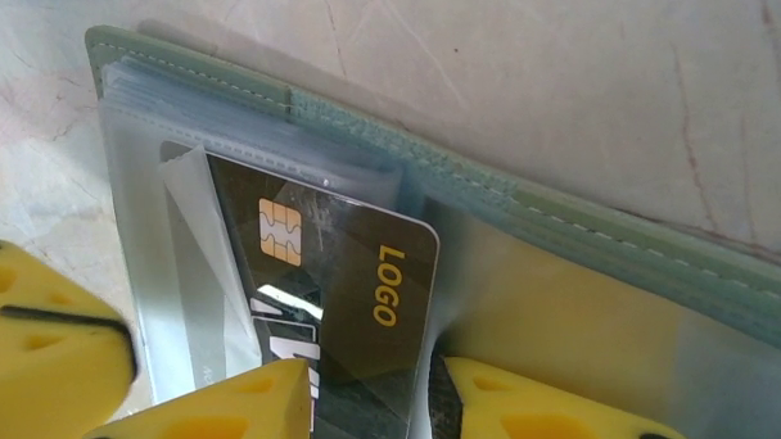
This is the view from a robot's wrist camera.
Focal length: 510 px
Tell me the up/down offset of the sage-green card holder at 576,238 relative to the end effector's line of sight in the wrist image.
Up: 3.6 cm.

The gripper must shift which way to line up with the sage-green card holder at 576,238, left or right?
Right.

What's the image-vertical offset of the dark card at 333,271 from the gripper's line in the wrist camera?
Up: 2.4 cm.

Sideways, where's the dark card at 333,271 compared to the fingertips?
Left: 0.7 cm.

